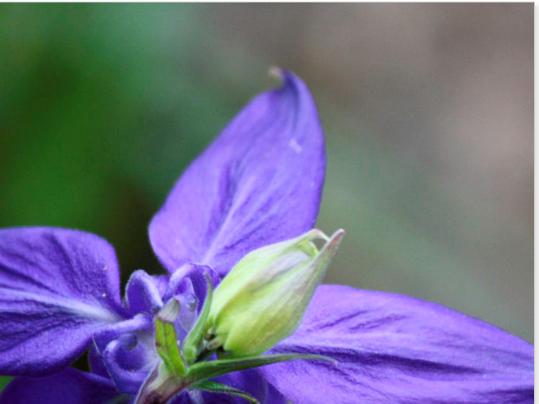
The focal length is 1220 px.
Give the depth of the purple petal at [402, 366] relative to the camera. No need to be exact. 124 mm
